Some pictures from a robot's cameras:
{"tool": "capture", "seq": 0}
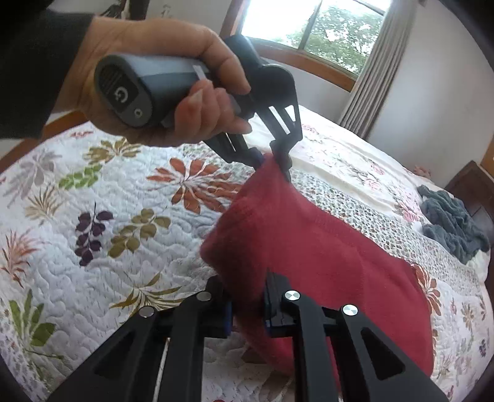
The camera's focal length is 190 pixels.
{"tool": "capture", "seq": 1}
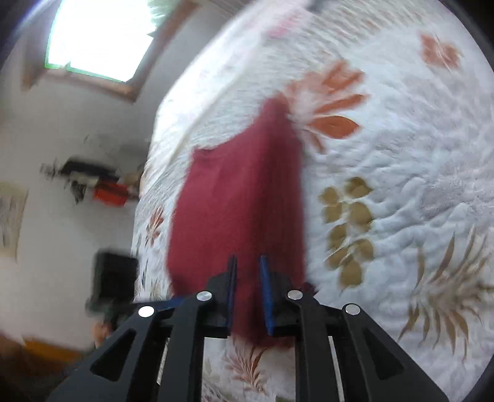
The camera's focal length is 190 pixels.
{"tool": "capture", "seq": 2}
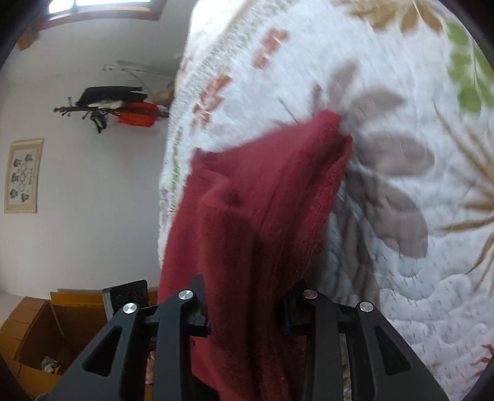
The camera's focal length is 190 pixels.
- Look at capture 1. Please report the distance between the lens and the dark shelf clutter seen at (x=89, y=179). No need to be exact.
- 154 cm.
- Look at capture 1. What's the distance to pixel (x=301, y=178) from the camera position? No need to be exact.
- 17 cm.
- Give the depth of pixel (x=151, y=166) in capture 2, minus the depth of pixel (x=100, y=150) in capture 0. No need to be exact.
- 163 cm.
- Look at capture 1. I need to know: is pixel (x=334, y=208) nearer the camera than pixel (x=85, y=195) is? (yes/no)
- Yes.
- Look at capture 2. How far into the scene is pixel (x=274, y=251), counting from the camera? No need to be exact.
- 9 cm.
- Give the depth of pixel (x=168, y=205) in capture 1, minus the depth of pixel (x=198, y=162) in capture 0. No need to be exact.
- 12 cm.
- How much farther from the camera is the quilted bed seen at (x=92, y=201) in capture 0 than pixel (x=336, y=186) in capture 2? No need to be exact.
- 12 cm.
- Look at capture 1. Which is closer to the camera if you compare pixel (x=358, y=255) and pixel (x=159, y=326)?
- Pixel (x=159, y=326).
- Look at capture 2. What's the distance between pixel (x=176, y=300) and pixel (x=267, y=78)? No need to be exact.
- 20 cm.
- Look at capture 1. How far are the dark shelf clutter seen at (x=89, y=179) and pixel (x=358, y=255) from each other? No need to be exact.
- 234 cm.
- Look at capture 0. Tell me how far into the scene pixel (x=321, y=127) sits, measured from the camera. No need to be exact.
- 80 cm.
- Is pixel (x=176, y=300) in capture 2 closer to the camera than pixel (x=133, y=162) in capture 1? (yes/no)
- Yes.
